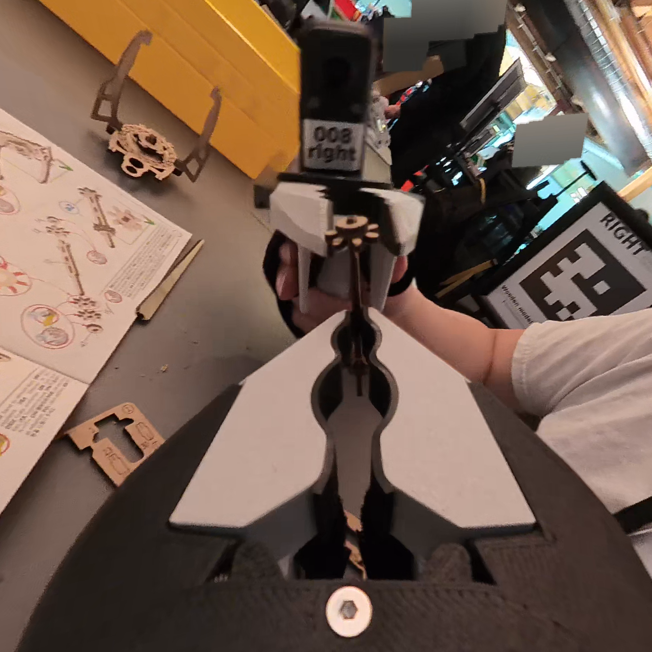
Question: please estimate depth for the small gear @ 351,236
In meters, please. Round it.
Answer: 0.13

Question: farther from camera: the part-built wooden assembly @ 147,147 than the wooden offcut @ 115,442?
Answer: Yes.

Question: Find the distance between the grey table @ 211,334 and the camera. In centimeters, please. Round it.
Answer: 26

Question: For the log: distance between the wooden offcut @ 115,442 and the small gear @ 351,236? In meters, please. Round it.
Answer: 0.14

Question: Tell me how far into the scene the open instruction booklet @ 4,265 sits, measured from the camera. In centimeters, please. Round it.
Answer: 20

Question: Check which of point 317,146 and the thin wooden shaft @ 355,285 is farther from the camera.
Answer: point 317,146

